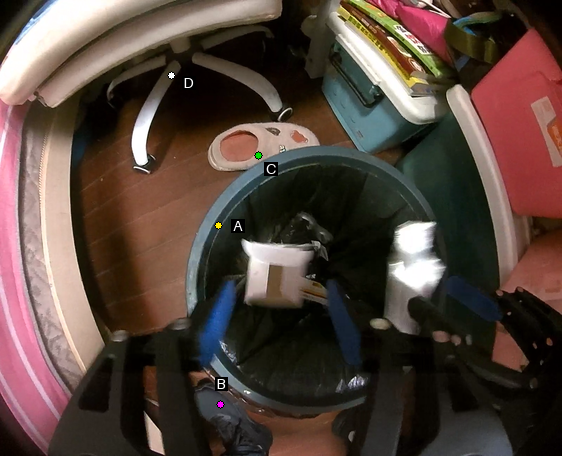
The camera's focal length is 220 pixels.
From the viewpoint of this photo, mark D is 14.9 inches away.
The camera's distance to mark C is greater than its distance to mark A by 9.7 inches.
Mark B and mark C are 23.2 inches apart.
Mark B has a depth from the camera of 14.9 inches.
